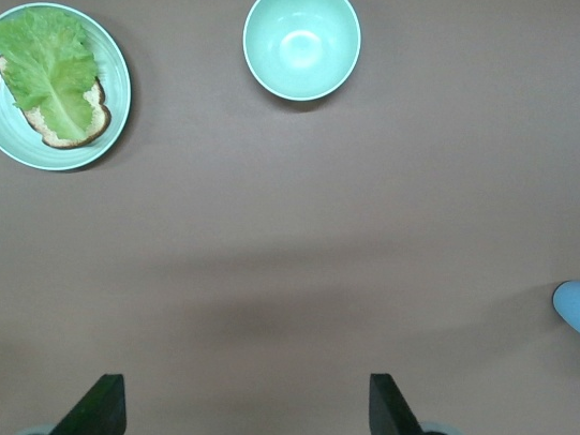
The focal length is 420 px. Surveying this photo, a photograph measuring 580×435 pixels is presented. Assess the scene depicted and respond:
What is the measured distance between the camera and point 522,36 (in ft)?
1.77

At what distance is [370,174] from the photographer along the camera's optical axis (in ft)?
1.81

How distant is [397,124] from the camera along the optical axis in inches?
21.48

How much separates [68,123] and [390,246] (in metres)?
0.43

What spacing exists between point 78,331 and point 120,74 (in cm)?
35.2

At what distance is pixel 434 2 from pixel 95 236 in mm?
531

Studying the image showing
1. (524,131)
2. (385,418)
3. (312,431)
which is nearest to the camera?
(385,418)

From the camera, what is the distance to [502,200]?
56.4 cm

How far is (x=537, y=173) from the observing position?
56.1cm

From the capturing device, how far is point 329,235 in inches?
22.05

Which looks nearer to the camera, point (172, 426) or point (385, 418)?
point (385, 418)

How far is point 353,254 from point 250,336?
18.2cm

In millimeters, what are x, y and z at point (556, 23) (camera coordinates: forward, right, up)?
(538, 336, 245)

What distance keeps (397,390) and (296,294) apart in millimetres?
436

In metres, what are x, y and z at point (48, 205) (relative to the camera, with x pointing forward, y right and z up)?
(0.539, -0.322, 0.016)

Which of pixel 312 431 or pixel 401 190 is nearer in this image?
pixel 401 190

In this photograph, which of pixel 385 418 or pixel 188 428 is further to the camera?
pixel 188 428

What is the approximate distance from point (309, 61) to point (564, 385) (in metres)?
0.58

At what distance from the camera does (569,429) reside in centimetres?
60.9

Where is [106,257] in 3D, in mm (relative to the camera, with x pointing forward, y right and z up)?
(551, -249, -55)

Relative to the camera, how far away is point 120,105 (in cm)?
52.1

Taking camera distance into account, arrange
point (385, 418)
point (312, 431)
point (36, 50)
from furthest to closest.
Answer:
1. point (312, 431)
2. point (36, 50)
3. point (385, 418)

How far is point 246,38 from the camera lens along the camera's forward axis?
18.90 inches
